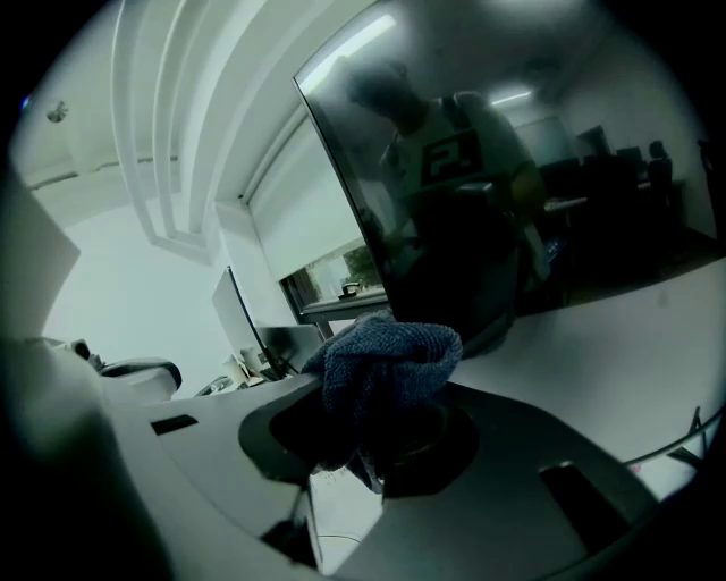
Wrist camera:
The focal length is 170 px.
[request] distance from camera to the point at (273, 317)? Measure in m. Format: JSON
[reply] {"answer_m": 1.007}
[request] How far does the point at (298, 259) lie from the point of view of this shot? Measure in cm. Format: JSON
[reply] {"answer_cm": 81.2}
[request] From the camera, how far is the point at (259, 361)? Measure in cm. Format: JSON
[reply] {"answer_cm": 47.8}
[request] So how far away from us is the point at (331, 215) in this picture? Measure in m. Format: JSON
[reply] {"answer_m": 0.611}
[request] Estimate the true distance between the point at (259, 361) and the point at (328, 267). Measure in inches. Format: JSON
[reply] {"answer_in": 22.2}
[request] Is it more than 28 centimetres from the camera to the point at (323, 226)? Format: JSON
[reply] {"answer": true}
